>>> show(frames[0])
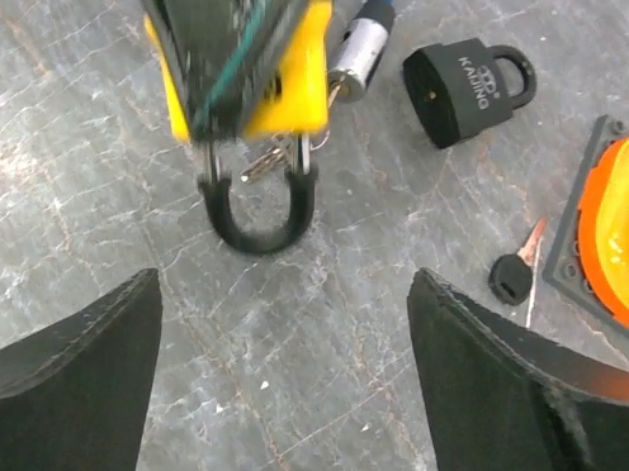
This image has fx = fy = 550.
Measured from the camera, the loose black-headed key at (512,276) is 32.2 centimeters away.
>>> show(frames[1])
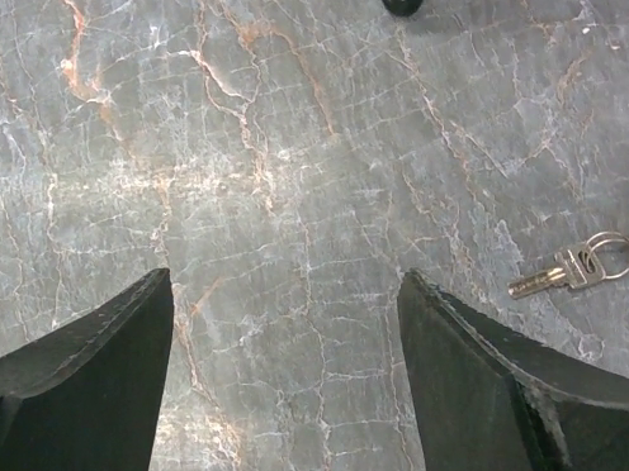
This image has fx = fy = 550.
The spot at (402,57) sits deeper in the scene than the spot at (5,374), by 18.7 centimeters.
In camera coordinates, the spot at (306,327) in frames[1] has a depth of 24.3 centimeters.
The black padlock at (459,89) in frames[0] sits 30.1 centimeters from the camera.
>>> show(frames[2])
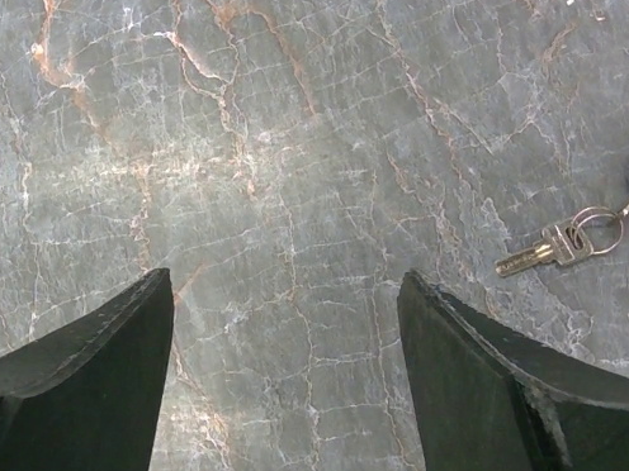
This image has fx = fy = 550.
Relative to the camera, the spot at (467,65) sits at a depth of 25.4 centimeters.
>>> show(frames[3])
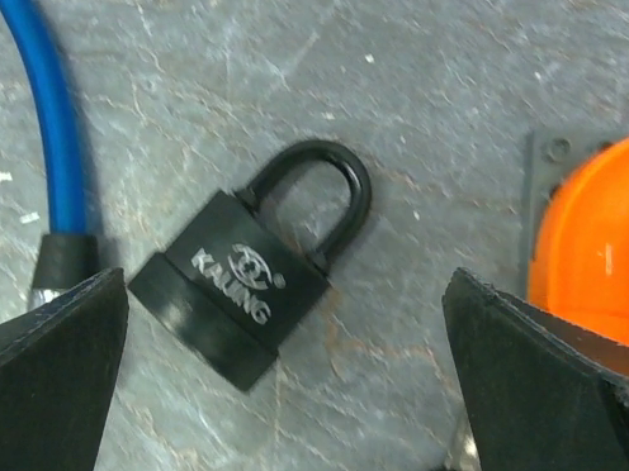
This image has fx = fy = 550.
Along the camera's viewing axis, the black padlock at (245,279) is 18.3 centimeters out.
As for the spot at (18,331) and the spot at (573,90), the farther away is the spot at (573,90).
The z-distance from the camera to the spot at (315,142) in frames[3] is 19.8 centimeters.
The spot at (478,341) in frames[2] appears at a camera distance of 9.6 centimeters.
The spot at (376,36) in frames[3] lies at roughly 21.0 centimeters from the camera.
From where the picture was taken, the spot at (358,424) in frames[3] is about 20.8 centimeters away.
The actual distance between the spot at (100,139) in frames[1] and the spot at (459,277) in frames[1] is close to 18.0 centimeters.
